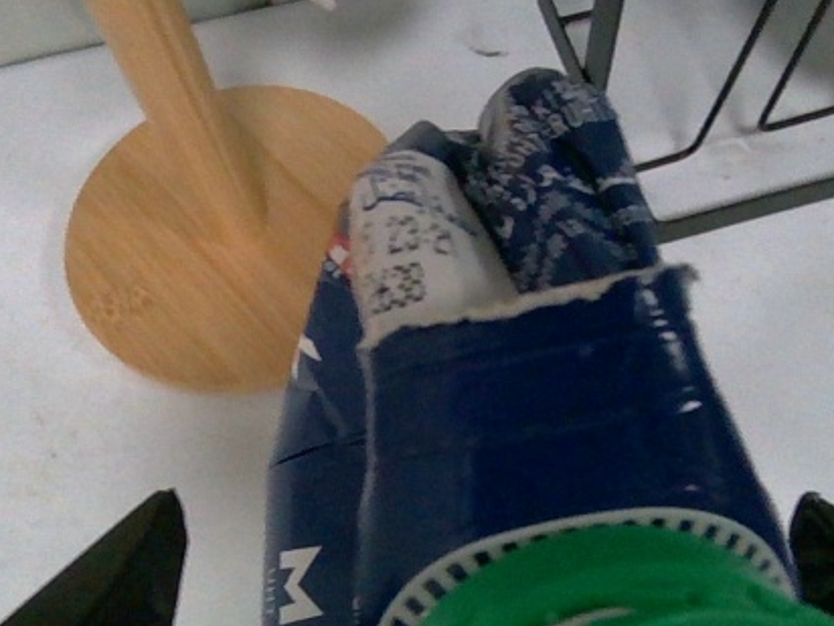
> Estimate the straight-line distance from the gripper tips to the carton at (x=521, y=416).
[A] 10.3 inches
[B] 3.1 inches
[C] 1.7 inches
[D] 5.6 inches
[C] 1.7 inches
